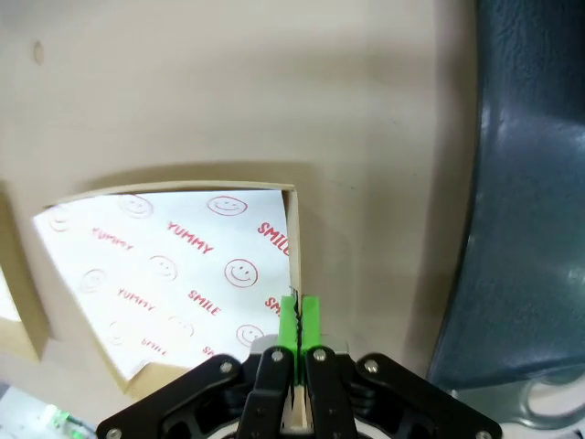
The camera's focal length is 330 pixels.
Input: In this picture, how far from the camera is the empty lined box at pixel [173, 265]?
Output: About 6.3 in.
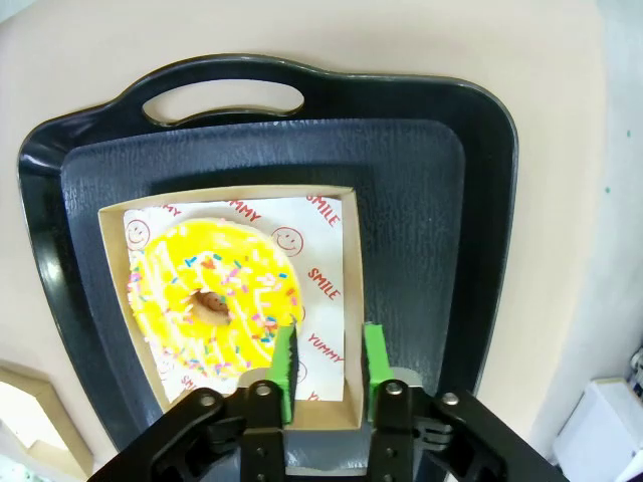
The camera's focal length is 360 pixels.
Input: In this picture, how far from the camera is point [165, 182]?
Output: About 7.6 in.
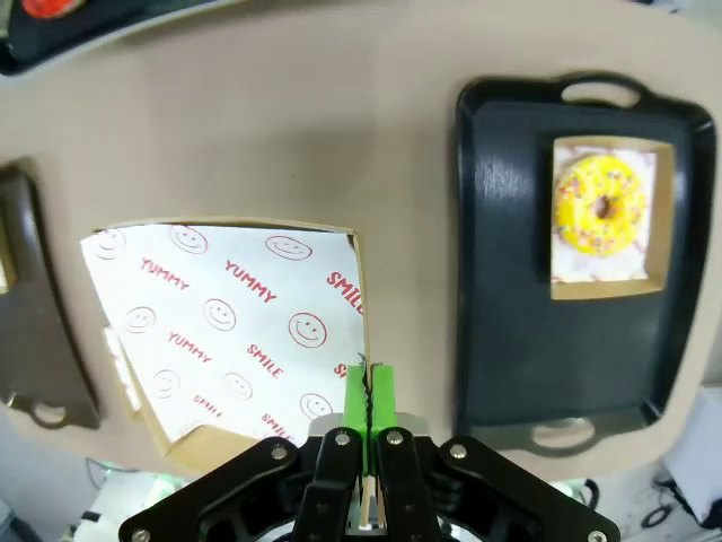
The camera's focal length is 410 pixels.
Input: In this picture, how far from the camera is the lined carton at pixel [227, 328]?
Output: About 6.4 in.
